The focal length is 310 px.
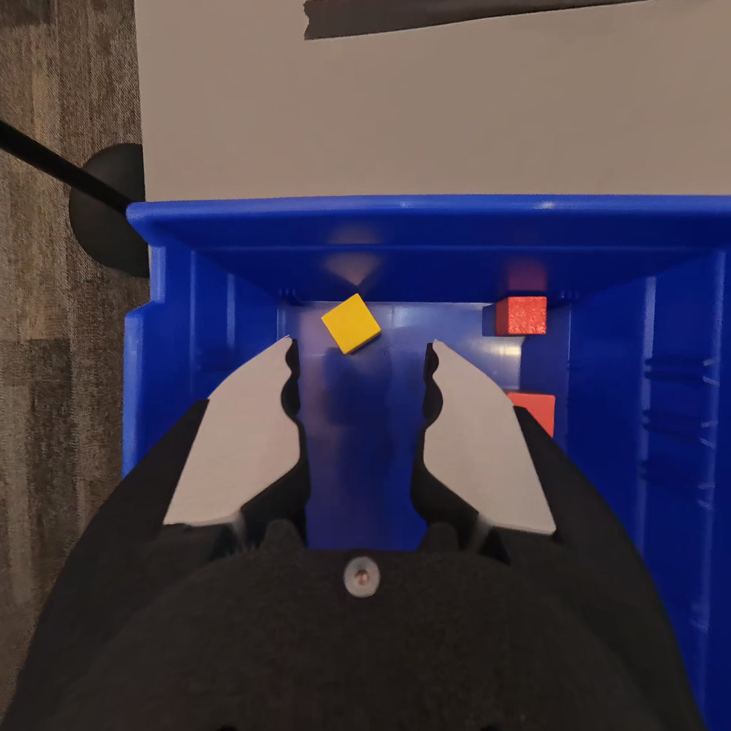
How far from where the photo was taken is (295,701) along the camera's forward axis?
38 millimetres

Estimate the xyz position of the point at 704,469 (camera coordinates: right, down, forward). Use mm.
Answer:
(128, 39, 116)

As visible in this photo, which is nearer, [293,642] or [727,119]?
[293,642]

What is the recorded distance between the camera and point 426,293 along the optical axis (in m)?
0.175

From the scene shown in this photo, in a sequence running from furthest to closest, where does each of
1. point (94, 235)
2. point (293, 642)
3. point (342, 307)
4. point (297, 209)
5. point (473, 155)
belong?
1. point (94, 235)
2. point (473, 155)
3. point (342, 307)
4. point (297, 209)
5. point (293, 642)

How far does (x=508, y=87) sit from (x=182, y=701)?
0.282 m

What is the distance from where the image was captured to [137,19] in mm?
200

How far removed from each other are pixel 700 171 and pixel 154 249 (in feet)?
0.965

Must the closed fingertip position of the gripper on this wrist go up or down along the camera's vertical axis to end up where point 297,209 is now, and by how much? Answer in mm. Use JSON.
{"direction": "up", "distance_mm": 39}

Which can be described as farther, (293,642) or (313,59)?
(313,59)

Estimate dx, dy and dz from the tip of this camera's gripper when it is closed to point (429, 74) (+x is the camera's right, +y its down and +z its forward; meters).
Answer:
(0.041, -0.172, 0.047)

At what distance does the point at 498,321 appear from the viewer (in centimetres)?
18.6

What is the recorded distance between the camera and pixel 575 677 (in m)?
0.040

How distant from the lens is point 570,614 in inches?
1.81

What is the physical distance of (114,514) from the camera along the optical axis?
6.1cm

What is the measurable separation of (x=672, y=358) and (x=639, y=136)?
0.494 ft

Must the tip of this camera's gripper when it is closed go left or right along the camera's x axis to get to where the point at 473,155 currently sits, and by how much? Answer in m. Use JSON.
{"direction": "right", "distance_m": 0.068}

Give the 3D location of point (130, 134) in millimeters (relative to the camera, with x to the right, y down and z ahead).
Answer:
(-740, -727, 967)

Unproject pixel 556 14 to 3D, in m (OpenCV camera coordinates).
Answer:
(0.115, -0.212, 0.185)

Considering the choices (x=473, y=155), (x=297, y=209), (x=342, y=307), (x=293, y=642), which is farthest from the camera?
(x=473, y=155)

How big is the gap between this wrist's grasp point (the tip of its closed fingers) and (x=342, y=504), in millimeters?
115

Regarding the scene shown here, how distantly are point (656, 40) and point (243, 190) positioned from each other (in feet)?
0.870

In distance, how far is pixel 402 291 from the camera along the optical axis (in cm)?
17.4

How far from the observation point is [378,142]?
194mm

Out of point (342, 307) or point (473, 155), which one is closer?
point (342, 307)

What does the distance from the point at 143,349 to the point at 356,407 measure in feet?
0.398

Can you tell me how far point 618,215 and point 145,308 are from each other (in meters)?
0.153
